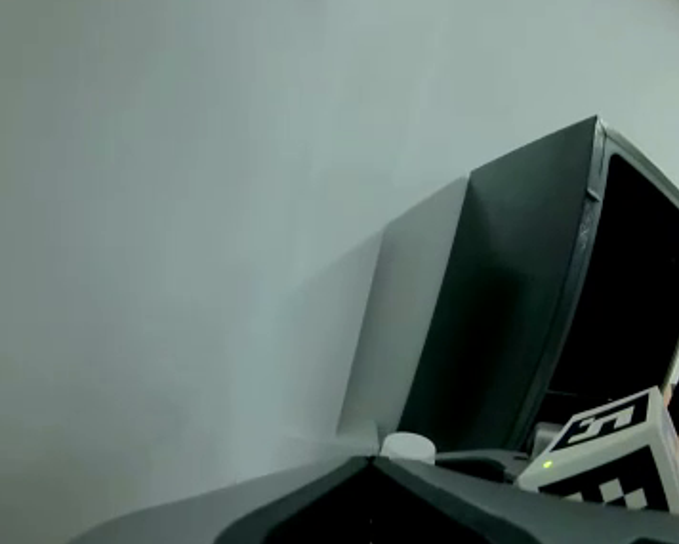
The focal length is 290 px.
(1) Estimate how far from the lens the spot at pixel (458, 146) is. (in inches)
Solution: 24.2 in.
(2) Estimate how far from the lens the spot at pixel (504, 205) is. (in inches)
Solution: 18.0 in.
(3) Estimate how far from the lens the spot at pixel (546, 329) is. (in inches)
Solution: 11.6 in.
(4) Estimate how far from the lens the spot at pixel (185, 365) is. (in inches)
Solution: 19.9 in.
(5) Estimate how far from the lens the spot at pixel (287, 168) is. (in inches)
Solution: 19.8 in.
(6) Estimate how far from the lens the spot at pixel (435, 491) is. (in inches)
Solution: 2.5 in.
